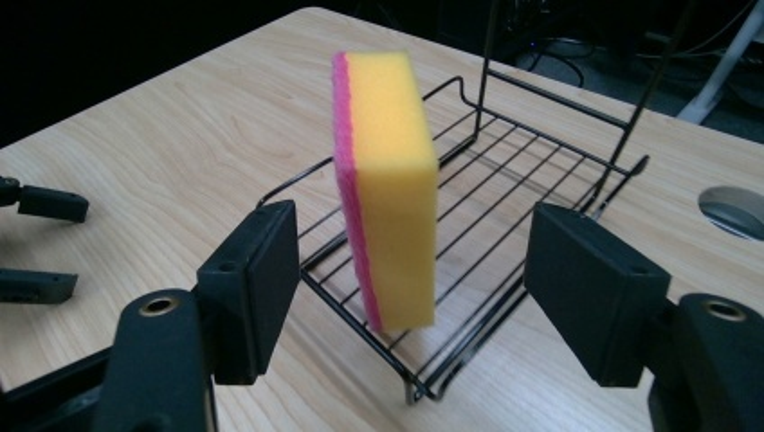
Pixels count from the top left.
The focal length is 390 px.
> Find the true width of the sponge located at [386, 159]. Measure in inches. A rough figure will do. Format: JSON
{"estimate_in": 1}
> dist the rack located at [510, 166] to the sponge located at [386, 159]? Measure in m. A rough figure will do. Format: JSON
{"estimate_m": 0.23}
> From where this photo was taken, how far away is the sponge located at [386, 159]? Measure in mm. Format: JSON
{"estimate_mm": 110}
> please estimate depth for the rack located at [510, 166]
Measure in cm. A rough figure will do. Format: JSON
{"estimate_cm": 31}
